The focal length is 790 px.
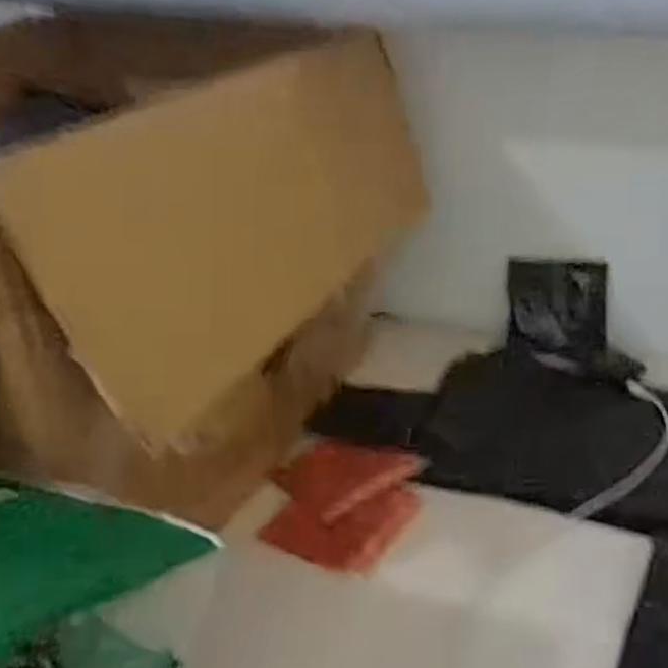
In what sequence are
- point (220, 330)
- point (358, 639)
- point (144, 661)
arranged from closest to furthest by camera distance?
point (144, 661), point (358, 639), point (220, 330)

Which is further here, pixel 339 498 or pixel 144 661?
pixel 339 498

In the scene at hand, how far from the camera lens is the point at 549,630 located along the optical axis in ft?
2.083

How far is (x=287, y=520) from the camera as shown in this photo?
2.615 ft

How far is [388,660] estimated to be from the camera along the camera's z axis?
68.1 cm

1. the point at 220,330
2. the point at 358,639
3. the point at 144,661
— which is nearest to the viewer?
the point at 144,661

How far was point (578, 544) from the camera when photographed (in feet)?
2.310

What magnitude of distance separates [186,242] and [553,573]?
44.7 centimetres

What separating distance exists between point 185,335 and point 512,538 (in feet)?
1.168

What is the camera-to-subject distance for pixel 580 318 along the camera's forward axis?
3.254 ft

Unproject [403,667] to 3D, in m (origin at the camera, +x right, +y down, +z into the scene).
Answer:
(0.060, 0.288, 0.676)

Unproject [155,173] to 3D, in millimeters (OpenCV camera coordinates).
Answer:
(-161, -146, 731)

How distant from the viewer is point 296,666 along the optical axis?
0.689 m

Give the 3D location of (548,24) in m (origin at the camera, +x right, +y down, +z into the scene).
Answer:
(0.278, -0.402, 1.007)

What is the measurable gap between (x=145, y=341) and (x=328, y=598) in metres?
0.287

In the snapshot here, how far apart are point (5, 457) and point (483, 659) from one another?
0.394 metres

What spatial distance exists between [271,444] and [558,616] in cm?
34.7

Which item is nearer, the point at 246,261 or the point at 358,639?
the point at 358,639

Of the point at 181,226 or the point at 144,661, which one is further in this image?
the point at 181,226

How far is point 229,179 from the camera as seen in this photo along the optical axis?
0.753 metres

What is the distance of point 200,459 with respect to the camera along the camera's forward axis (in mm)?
765

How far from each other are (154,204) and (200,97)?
4.21 inches

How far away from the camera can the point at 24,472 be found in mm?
582
